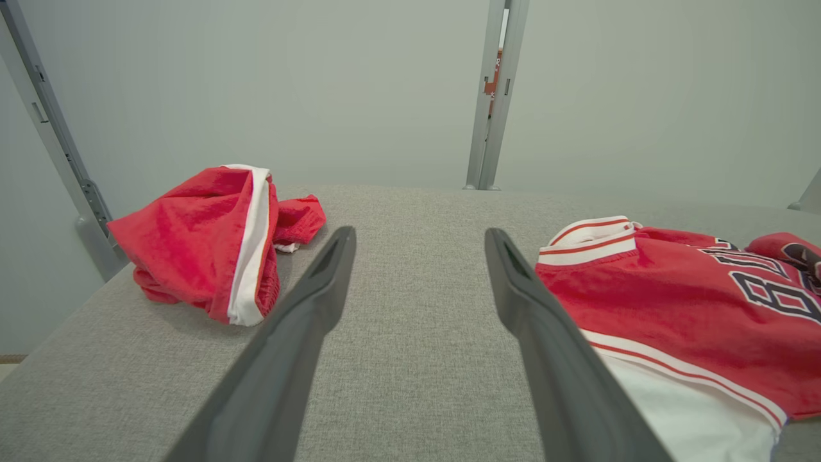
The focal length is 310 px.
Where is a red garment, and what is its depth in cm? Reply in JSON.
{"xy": [197, 239], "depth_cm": 25.1}
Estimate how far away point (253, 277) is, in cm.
22.5
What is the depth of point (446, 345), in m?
0.23
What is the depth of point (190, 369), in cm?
21.1
